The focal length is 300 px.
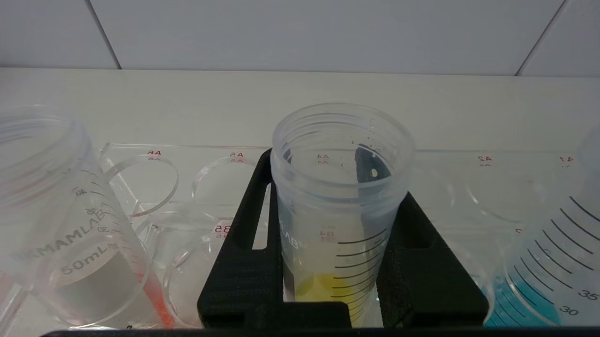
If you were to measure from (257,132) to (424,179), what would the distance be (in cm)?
13.3

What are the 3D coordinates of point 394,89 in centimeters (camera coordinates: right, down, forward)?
(9.2, -7.2, 28.4)

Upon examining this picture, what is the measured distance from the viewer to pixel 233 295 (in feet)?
0.216

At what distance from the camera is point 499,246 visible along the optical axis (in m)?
0.183

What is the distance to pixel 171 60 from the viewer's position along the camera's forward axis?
299mm

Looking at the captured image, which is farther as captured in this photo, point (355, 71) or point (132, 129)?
point (355, 71)

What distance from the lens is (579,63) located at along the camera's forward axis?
291 millimetres

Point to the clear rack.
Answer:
(154, 151)

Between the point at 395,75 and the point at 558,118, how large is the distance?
143 millimetres

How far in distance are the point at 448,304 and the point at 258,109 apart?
8.88 inches

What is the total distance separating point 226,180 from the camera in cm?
21.6

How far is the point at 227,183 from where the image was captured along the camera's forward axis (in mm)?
214

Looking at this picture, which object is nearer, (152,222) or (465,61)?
(152,222)

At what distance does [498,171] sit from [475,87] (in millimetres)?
106

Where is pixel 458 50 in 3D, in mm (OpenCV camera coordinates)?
(153, -109, 284)

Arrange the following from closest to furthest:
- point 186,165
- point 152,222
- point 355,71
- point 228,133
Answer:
point 152,222, point 186,165, point 228,133, point 355,71

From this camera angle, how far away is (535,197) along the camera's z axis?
20.7 cm

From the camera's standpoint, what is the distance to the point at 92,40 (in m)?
0.284
